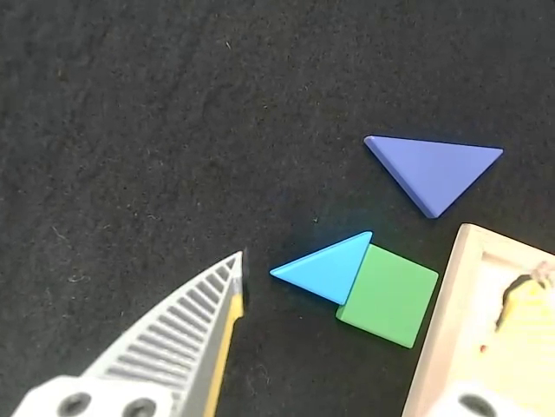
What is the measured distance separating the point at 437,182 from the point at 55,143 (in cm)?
16.1

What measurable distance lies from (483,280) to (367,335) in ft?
0.197

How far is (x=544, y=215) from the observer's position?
0.189m

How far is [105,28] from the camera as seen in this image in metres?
0.163

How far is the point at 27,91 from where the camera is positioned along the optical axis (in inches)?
6.19

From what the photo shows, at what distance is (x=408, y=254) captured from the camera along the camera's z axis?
17.9 centimetres

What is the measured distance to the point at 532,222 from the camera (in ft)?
0.618

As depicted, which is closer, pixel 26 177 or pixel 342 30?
pixel 26 177

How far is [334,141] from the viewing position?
175 millimetres

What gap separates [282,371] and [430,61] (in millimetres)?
154

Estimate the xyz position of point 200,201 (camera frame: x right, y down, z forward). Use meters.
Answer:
(-0.028, -0.001, 0.166)

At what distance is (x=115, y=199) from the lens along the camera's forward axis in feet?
0.528

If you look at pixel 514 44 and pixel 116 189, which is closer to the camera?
pixel 116 189

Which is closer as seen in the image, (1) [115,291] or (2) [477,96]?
(1) [115,291]

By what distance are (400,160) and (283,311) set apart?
83mm

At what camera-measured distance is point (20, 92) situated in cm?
15.7

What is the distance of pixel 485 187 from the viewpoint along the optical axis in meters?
0.185

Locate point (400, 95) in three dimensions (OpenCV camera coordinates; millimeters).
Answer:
(60, -49, 181)

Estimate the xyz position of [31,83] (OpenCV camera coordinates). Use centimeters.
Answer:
(-9.4, -4.8, 15.8)

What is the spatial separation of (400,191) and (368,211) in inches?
0.68

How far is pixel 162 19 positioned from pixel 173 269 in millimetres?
105
